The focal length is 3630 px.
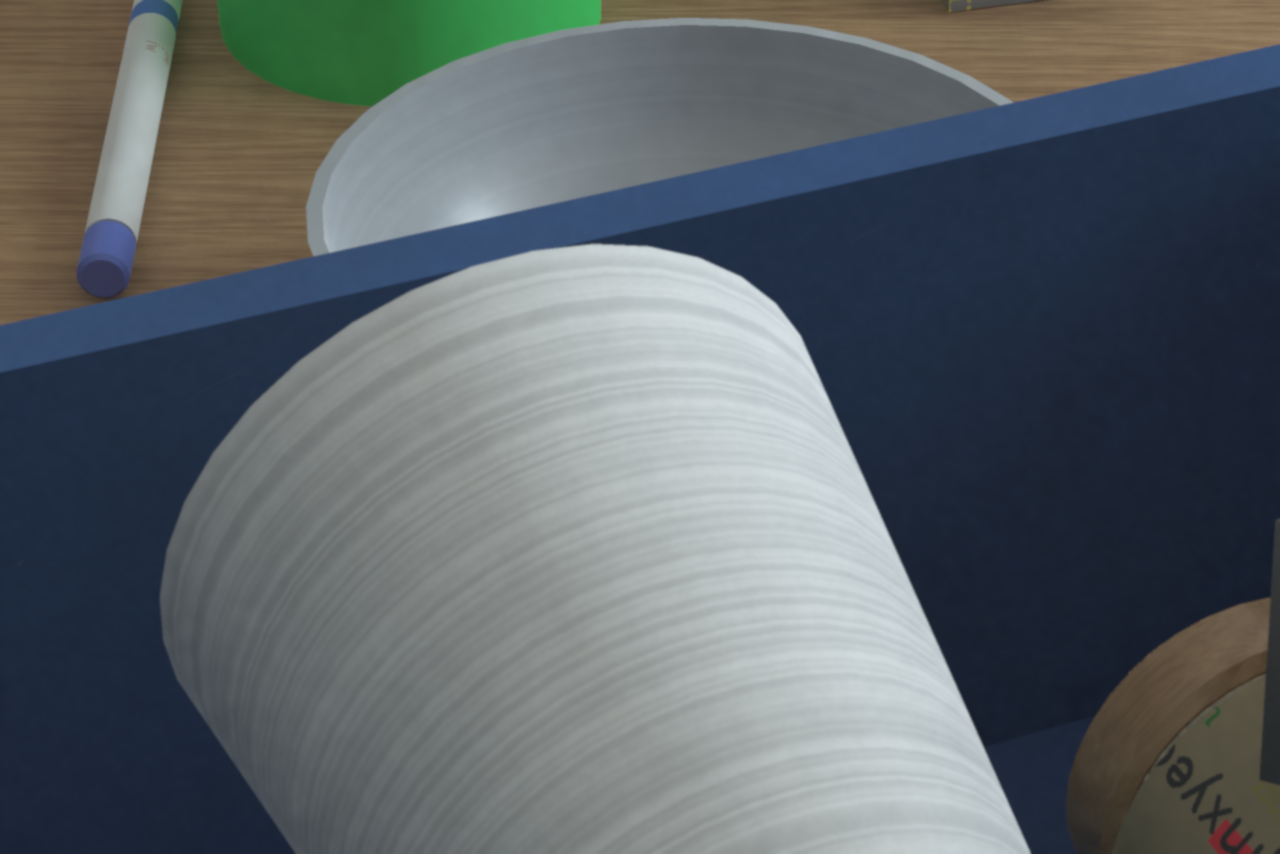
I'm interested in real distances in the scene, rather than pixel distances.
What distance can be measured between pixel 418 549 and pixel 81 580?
11.7 centimetres

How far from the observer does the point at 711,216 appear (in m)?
0.531

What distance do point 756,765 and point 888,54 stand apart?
345mm

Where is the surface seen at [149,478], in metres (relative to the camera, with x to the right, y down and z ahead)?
(-0.070, 0.007, 0.516)

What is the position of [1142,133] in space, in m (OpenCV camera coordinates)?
(0.077, -0.045, 0.555)

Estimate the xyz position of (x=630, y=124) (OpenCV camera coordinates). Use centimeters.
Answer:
(-0.2, -6.1, 73.4)

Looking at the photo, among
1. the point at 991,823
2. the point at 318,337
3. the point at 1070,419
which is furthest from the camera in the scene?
the point at 1070,419

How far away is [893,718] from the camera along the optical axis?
15.98 inches

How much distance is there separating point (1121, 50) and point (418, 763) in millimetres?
449

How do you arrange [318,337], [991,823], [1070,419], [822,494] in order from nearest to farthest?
[991,823] < [822,494] < [318,337] < [1070,419]

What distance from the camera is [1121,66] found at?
0.814 metres

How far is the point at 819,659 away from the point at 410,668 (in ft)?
0.153

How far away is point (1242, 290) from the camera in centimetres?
58.0

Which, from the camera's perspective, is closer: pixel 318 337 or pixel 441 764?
pixel 441 764

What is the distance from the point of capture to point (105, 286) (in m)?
0.734

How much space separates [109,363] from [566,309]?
0.095 metres

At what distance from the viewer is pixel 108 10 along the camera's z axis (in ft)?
2.755

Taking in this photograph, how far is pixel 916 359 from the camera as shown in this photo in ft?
1.841

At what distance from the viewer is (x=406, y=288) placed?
516 millimetres

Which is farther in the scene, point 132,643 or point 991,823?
point 132,643

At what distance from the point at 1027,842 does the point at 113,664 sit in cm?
15.6

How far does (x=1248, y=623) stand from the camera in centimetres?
54.2
